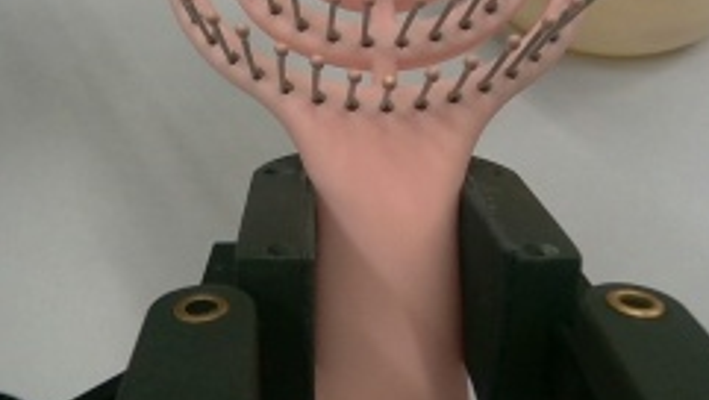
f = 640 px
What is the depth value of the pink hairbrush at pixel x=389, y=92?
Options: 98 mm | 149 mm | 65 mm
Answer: 98 mm
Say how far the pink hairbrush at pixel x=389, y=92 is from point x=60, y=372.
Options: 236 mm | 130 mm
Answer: 130 mm
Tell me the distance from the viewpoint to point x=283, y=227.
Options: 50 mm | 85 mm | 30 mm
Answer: 85 mm
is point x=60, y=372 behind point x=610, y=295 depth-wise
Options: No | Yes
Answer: Yes
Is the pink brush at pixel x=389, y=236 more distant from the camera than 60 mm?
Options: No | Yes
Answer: Yes
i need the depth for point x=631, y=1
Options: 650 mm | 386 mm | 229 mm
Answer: 229 mm
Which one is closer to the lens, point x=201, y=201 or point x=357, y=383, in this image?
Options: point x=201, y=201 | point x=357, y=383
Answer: point x=357, y=383
